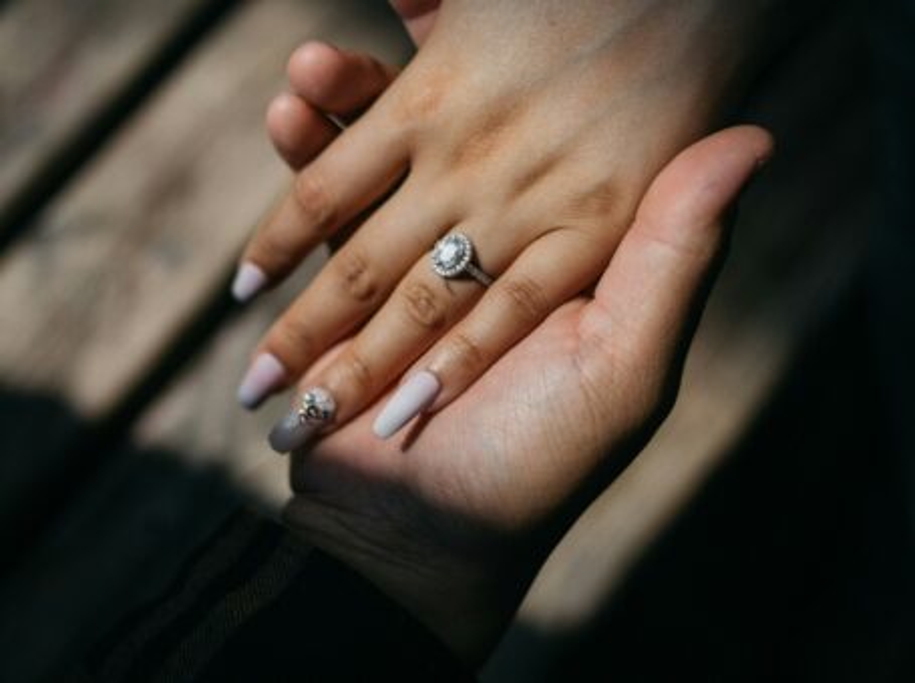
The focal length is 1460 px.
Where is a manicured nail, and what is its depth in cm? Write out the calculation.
Position in the image: (407, 402)
Edges: (377, 434), (435, 376)
Apparent span = sqrt((435 - 377)^2 + (434 - 376)^2) = 82 px
True span: about 1.9 cm
Distance = focal length * true span / apparent span = 1460 * 1.9 / 82 = 33.8 cm
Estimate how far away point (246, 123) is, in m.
0.390
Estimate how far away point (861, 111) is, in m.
0.405
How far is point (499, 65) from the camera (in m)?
0.349
